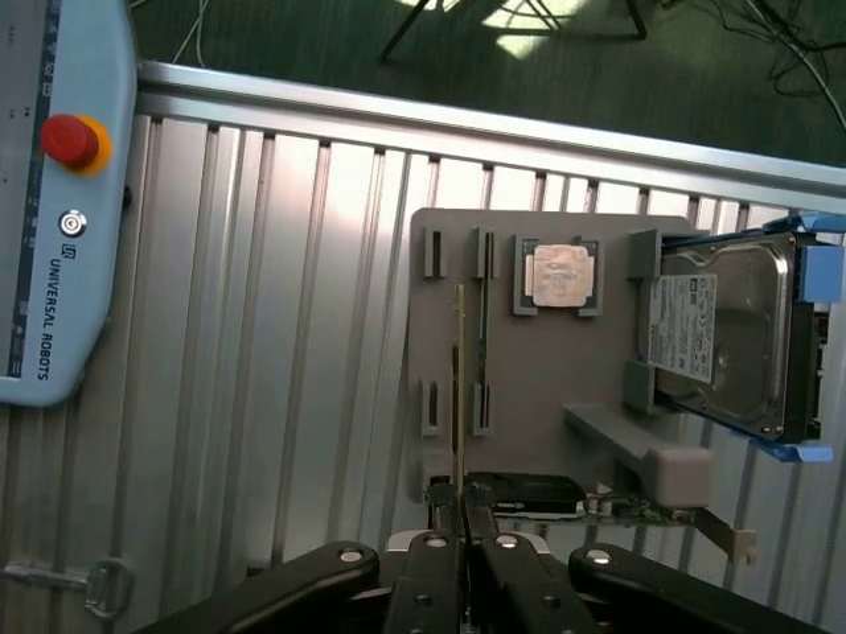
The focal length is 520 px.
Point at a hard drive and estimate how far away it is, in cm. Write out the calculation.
Pixel: (732, 329)
Edges: (722, 423), (748, 232)
Apparent size = sqrt((748 - 722)^2 + (423 - 232)^2) = 193 px
True size ≈ 10.5 cm
Depth = focal length * true size / apparent size = 520 * 10.5 / 193 = 28.3 cm
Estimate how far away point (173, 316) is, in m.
0.376
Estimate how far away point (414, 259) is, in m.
0.377
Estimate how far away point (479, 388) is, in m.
0.367
